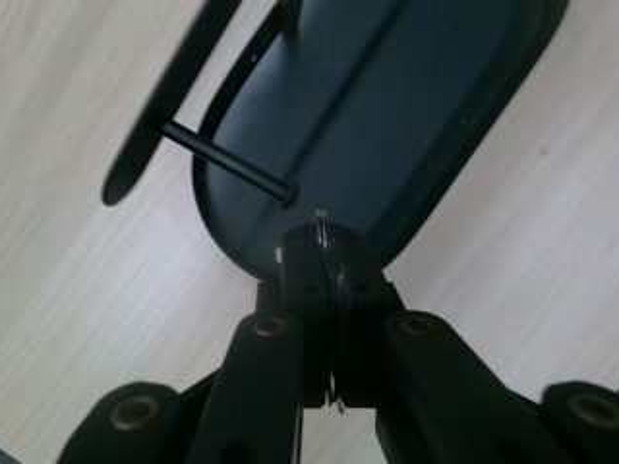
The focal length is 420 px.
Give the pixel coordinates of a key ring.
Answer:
(329, 254)

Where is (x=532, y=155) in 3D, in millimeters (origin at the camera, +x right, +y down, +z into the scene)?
(154, -53, 301)

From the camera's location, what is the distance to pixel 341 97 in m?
0.286

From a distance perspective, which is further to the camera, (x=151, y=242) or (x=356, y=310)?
(x=151, y=242)

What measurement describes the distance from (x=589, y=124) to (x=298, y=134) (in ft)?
0.658

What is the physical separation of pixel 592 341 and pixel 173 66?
0.344 metres

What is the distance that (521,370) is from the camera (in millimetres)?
316

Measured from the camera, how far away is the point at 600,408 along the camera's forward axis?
0.190ft

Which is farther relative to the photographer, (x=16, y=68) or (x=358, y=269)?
(x=16, y=68)

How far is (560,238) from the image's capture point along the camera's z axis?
30.8 centimetres

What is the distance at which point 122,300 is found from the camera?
291 mm

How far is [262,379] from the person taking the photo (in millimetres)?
60

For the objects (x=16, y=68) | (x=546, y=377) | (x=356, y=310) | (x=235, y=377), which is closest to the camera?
(x=235, y=377)

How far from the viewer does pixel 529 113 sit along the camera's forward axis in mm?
298

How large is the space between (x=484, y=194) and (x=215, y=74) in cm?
20.3

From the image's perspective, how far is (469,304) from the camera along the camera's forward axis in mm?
309

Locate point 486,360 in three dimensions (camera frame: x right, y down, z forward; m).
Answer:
(0.128, 0.094, 0.314)

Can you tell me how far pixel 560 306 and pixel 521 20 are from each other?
0.201 meters
